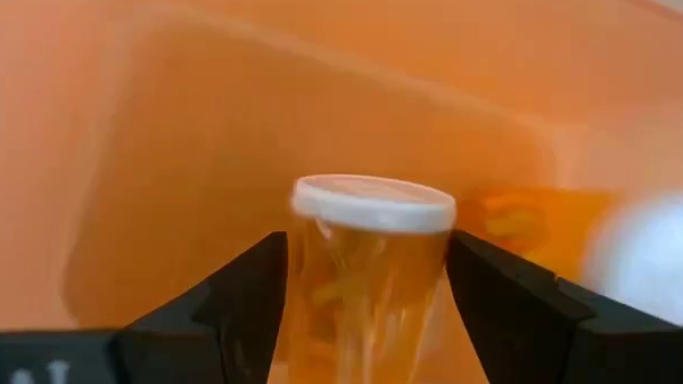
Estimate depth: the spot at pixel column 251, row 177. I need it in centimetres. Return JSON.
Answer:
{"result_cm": 12.1}
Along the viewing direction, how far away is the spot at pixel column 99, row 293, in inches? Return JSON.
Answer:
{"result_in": 4.4}
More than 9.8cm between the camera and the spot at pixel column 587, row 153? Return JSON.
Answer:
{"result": true}
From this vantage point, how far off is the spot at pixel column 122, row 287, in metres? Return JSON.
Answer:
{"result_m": 0.112}
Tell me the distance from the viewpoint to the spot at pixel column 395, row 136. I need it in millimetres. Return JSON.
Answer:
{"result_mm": 131}
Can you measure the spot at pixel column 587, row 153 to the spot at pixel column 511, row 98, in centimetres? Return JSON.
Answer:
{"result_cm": 4.1}
